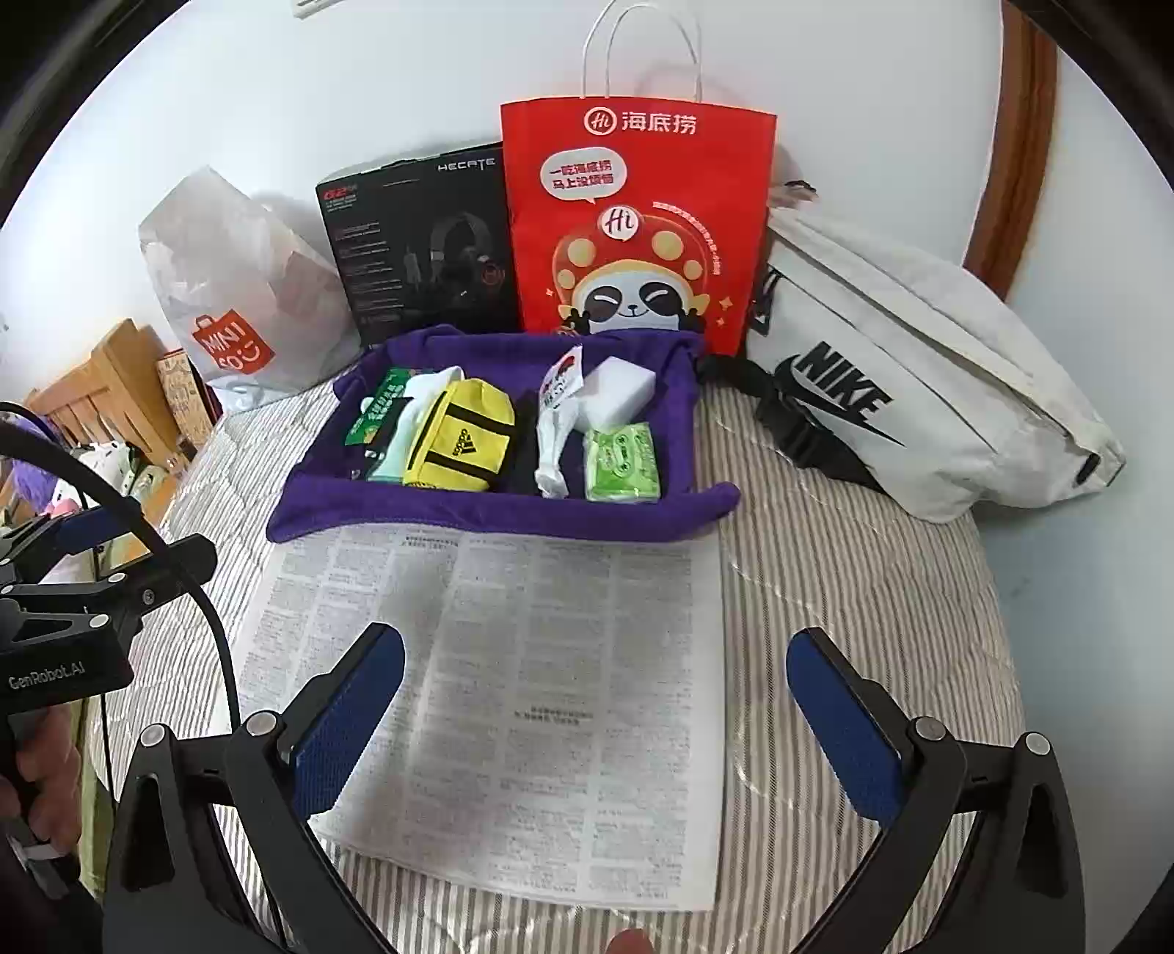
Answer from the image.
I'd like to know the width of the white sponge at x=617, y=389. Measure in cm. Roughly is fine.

Best guess: 6 cm.

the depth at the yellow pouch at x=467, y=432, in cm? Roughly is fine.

Roughly 36 cm.

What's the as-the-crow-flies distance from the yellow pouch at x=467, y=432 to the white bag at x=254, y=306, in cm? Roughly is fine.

Roughly 29 cm in a straight line.

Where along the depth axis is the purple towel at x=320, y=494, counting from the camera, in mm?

Maybe 329 mm.

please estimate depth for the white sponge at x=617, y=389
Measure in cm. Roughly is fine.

Close to 38 cm.

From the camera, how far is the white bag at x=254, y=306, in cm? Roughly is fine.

Depth: 34 cm.

